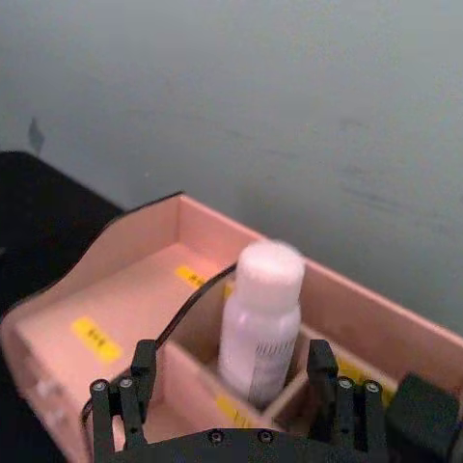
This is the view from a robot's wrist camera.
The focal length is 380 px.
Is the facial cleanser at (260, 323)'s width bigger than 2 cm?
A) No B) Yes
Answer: B
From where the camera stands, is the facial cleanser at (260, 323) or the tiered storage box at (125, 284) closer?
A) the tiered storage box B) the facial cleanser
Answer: B
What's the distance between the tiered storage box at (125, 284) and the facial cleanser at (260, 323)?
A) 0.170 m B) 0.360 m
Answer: A
